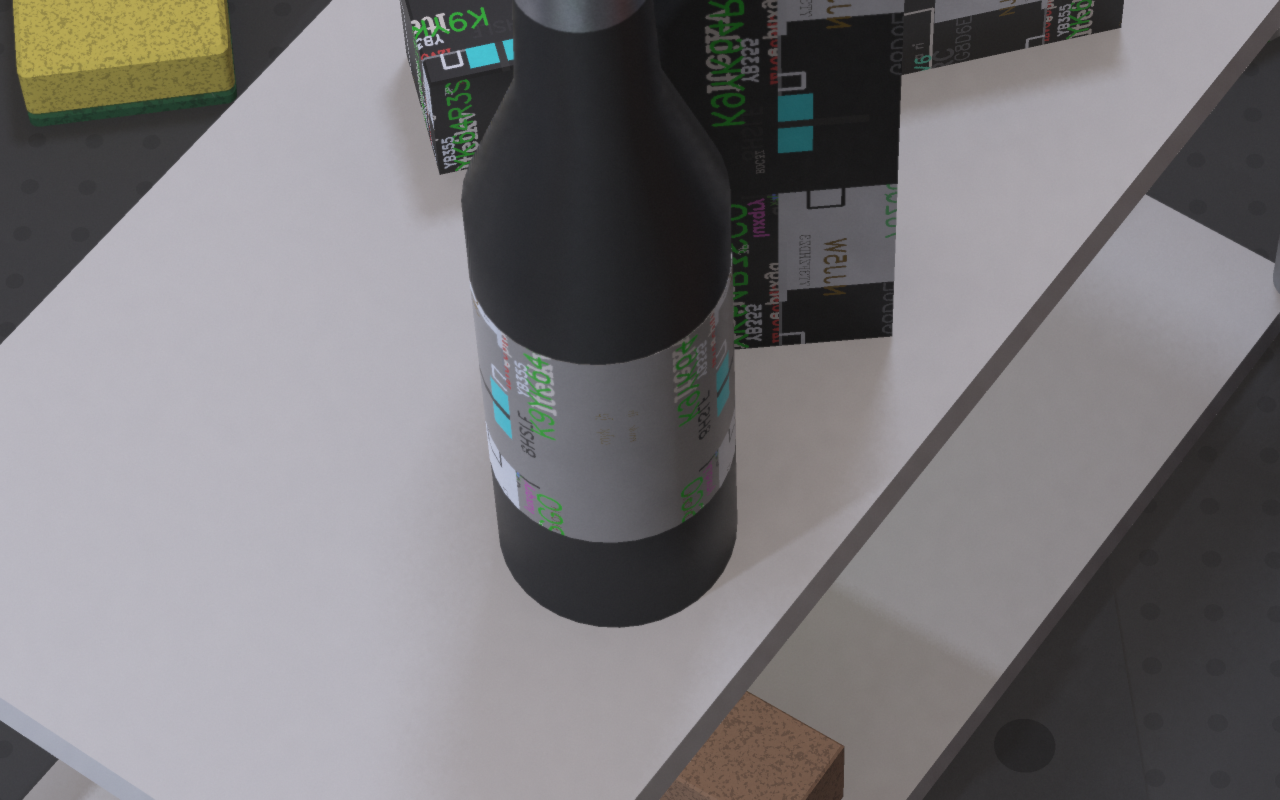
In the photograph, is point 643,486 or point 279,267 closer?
point 643,486

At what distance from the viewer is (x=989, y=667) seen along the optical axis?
1.21 m

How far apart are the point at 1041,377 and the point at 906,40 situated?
8.46 inches

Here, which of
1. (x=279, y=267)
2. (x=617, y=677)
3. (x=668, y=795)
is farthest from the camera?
(x=668, y=795)

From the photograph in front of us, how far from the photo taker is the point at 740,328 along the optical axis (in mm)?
1037

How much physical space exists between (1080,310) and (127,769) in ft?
1.36

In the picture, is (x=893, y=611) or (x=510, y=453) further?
(x=893, y=611)

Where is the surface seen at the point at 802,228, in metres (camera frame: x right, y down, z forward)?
(0.040, -0.042, 1.003)

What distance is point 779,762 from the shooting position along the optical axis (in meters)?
1.16

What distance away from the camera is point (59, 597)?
3.316 ft

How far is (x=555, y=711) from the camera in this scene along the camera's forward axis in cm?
98.8

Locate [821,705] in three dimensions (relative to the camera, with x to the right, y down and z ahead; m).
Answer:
(0.054, 0.091, 1.206)

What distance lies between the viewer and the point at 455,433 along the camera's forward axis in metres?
1.03

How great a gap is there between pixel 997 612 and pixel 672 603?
246 millimetres

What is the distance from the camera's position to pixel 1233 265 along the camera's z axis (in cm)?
129.0

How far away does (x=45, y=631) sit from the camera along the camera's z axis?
1005mm

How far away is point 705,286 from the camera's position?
2.956 feet

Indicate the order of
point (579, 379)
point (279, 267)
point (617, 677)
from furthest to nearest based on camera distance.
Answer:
point (279, 267) > point (617, 677) > point (579, 379)

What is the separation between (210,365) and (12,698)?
10.7 cm

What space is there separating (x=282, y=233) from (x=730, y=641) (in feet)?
0.56

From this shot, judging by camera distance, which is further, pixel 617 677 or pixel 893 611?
pixel 893 611

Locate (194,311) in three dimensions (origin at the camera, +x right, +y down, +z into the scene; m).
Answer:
(-0.116, -0.023, 1.058)

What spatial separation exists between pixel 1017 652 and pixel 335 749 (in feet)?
0.97
